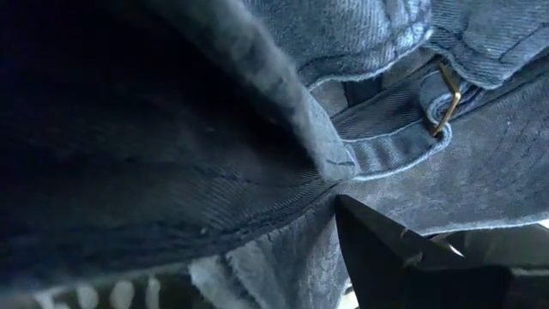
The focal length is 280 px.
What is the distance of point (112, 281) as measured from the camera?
3.5cm

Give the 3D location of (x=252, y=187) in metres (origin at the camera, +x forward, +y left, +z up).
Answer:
(0.076, 0.007, -0.008)

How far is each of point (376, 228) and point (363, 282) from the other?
1.8 centimetres

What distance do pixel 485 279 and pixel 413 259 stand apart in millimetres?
20

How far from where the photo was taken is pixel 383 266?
69mm

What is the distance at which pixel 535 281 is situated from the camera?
36mm

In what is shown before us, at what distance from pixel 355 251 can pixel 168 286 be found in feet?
0.209

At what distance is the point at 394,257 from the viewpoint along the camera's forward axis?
64 mm

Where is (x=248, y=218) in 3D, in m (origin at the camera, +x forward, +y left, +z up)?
(0.076, 0.008, -0.017)

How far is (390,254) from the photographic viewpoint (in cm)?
6.6

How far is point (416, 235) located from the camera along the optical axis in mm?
72

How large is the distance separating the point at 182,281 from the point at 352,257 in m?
0.066

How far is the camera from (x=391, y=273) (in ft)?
0.216

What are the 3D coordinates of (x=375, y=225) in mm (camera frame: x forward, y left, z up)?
(78, -28, -19)

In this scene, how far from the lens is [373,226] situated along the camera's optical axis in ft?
0.255

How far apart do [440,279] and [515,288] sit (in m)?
0.014

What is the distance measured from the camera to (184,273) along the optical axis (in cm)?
3.5
